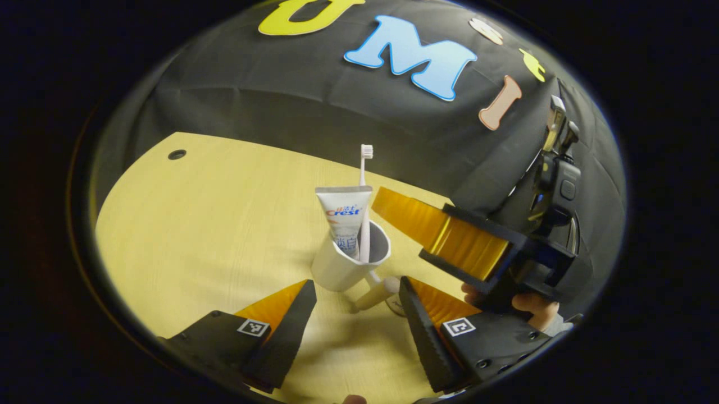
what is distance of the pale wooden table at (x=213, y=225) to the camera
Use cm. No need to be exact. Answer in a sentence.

The pale wooden table at (x=213, y=225) has a depth from the camera of 25 cm.

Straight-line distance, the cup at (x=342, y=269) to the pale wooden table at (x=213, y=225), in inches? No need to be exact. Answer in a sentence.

From the cup at (x=342, y=269) to the pale wooden table at (x=213, y=225) it is 10 in.

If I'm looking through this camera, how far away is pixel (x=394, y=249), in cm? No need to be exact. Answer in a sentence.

The distance from the camera to pixel (x=394, y=249) is 41 cm.

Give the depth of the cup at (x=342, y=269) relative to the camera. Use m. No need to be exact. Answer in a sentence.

The estimated depth of the cup at (x=342, y=269) from the camera is 0.20 m.

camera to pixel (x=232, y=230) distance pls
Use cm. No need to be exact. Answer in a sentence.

In camera coordinates, pixel (x=232, y=230) has a depth of 27 cm.

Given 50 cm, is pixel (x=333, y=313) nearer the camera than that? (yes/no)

yes

